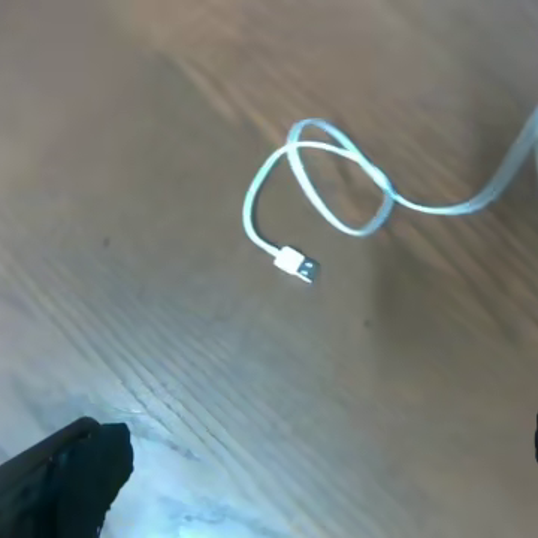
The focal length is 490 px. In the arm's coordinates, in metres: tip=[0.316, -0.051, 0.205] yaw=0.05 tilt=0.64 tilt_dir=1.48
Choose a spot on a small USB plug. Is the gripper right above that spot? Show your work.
Small USB plug: pixel (293, 263)
Going straight down, the gripper lands at: (291, 383)
Gap right in the picture ≈ 0.000 m
Gap up in the picture ≈ 0.076 m
Picture right, in the arm's axes = (cos(yaw), sin(yaw)) = (cos(0.05), sin(0.05)) = (0.999, 0.050)
Picture up, in the arm's axes = (-sin(yaw), cos(yaw)) = (-0.050, 0.999)
Move = gap right × picture right + gap up × picture up = 0.000 × (0.999, 0.050) + 0.076 × (-0.050, 0.999) = (-0.004, 0.076) m
New position = tip + move = (0.316, -0.051) + (-0.004, 0.076) = (0.312, 0.025) m
Length of the move = √((-0.004)² + 0.076²) = 0.076 m
Lined up (within 0.02 m)? 0.076 ≥ 0.02, so no
